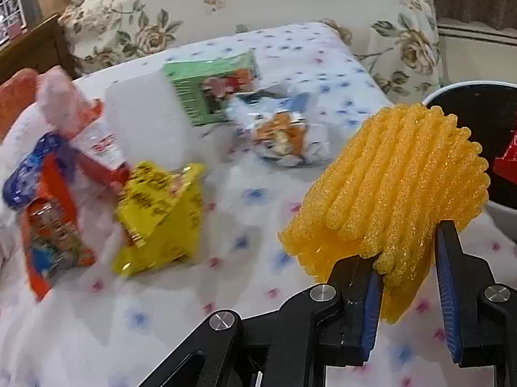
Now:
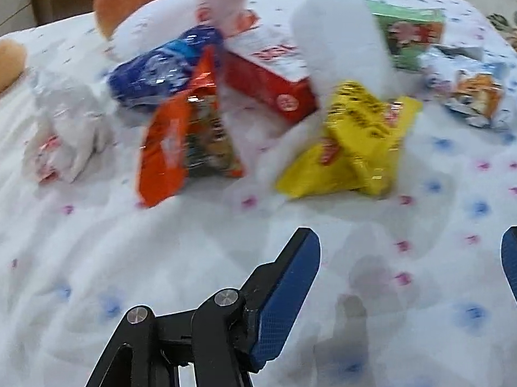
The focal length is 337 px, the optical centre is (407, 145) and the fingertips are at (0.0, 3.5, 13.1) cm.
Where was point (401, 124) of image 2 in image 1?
[182, 193]
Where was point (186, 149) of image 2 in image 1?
[46, 250]
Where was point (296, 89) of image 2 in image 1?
[119, 174]
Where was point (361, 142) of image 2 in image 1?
[145, 223]
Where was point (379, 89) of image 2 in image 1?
[179, 158]
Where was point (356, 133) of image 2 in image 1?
[141, 215]
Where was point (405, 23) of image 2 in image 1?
[213, 78]
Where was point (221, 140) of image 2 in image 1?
[65, 237]
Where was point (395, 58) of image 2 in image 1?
[217, 114]
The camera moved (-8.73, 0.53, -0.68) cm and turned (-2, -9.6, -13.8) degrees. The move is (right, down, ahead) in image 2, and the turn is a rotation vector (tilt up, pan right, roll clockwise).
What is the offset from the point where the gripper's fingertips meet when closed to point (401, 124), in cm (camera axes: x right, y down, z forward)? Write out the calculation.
Match in image 1: (182, 193)
Lens distortion: too large to triangulate
Estimated depth ≈ 16.3 cm
Right of the camera = (x − centre x) × depth / focal length = (401 − 407) × 16.3 / 337 = -0.3 cm
Down from the camera = (y − centre y) × depth / focal length = (124 − 145) × 16.3 / 337 = -1.0 cm
From the fingertips = (right, down, depth) − fingertips = (-0.3, -1.0, 16.3) − (0.0, 3.5, 13.1) = (-0.3, -4.5, 3.2) cm
Between the fingers? no
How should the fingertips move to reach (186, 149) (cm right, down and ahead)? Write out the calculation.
Match in image 1: (46, 250)
Lens distortion: too large to triangulate
Estimated depth ≈ 13.8 cm
Right of the camera ≈ -10.8 cm
Down from the camera ≈ 0.2 cm
From the fingertips = (right, down, depth) − fingertips = (-10.8, 0.2, 13.8) − (0.0, 3.5, 13.1) = (-10.8, -3.3, 0.7) cm
Between the fingers? no
